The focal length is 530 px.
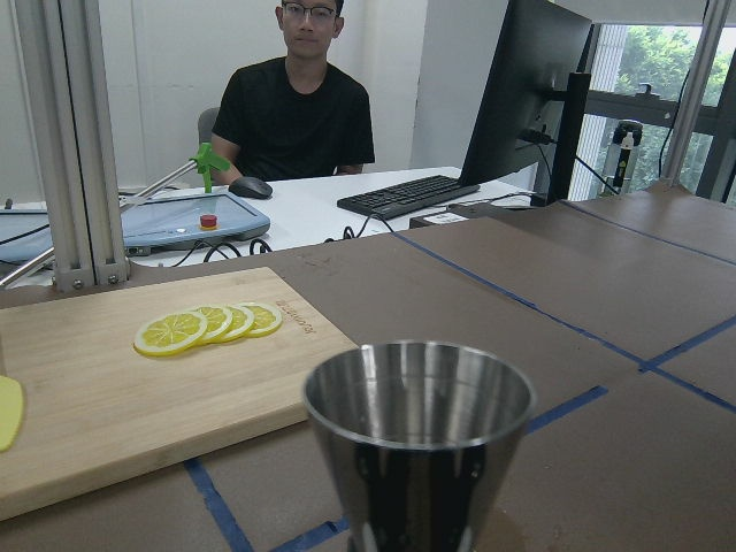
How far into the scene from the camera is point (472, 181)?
3.130 ft

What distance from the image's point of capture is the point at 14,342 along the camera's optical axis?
41.9 centimetres

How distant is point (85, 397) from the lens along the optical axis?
367 millimetres

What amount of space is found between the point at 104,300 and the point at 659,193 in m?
1.14

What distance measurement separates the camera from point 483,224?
86.9 cm

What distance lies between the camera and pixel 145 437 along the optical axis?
1.103 ft

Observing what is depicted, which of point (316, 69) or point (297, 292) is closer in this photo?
point (297, 292)

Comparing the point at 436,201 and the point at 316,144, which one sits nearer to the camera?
the point at 436,201

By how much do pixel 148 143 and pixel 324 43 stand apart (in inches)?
45.25

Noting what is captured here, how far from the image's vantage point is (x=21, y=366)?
392mm

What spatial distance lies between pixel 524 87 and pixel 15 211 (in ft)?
3.08

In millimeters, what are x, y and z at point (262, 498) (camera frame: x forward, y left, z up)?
(321, 64, -132)

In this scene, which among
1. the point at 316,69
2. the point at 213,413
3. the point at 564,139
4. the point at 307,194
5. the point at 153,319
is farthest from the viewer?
the point at 316,69

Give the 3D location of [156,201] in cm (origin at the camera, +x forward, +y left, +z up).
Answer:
(107.1, 42.4, 15.5)

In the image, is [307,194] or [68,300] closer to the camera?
[68,300]

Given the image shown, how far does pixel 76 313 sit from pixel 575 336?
0.47 meters

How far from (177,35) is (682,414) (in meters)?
2.41

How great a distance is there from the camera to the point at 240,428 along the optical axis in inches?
14.13

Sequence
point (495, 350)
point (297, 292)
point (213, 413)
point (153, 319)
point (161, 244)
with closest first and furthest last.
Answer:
1. point (213, 413)
2. point (153, 319)
3. point (495, 350)
4. point (297, 292)
5. point (161, 244)

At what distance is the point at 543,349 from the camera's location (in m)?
0.51

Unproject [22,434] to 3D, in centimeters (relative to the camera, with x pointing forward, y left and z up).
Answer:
(32.9, 21.4, -9.6)

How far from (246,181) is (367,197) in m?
0.29

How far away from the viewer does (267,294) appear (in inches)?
20.95
